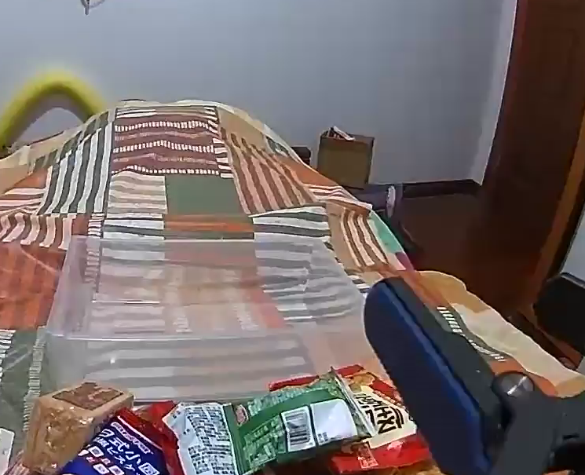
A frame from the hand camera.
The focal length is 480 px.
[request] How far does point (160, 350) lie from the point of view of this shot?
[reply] ~0.405 m.
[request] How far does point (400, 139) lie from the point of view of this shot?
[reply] ~2.258 m.
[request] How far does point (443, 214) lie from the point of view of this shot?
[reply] ~2.349 m.
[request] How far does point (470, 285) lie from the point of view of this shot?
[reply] ~1.798 m.
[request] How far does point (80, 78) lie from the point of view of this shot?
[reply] ~1.524 m.
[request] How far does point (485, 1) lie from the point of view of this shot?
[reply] ~2.098 m.
